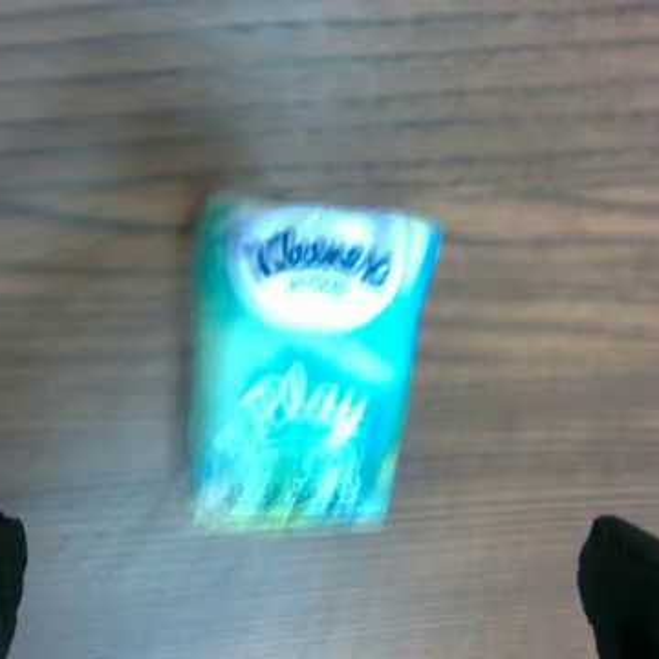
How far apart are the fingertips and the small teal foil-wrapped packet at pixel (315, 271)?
5.4 cm in a straight line.
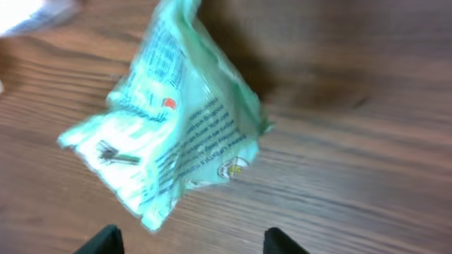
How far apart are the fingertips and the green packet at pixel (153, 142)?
4.9 cm in a straight line.
